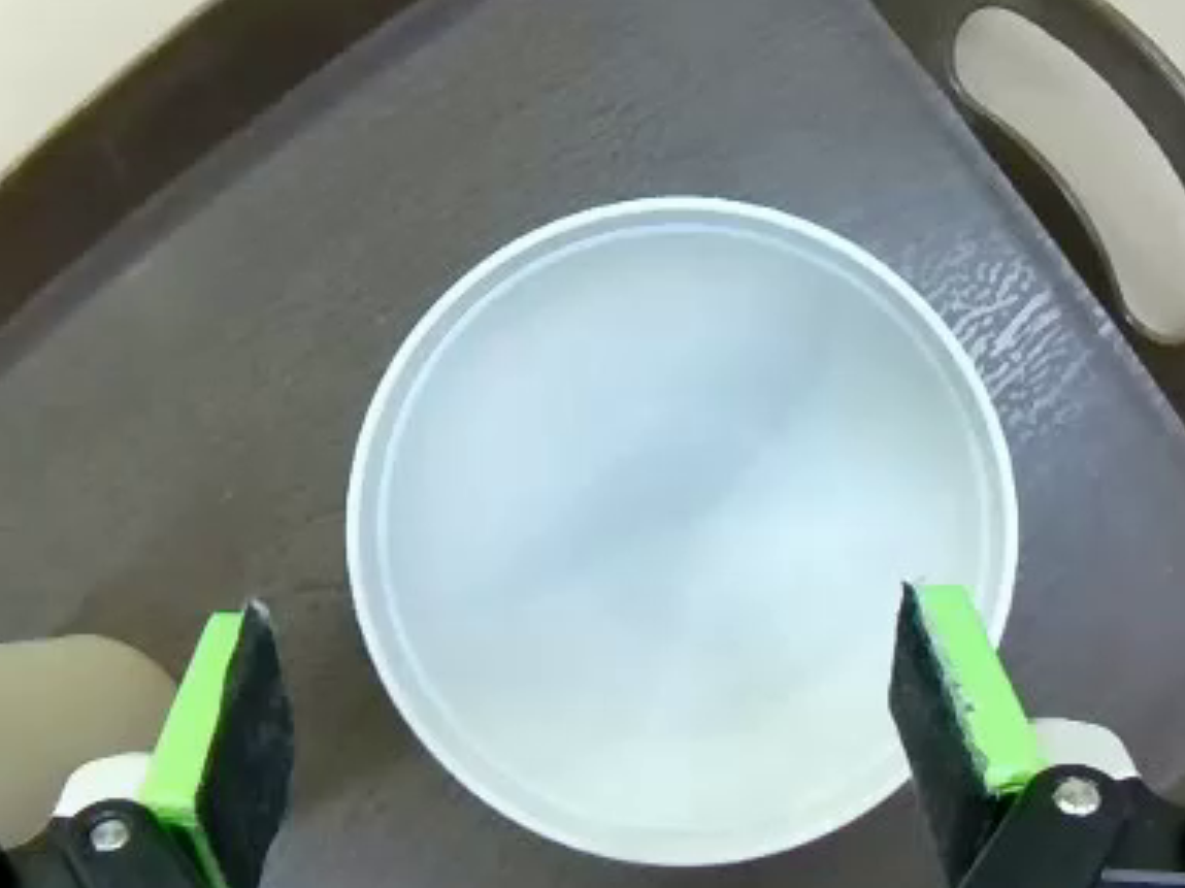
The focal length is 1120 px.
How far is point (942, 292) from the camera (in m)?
0.240
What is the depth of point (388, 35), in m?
0.255
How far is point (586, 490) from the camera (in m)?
0.235
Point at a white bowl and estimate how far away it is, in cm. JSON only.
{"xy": [685, 521], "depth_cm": 23.0}
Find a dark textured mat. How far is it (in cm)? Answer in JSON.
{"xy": [632, 72], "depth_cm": 25.0}
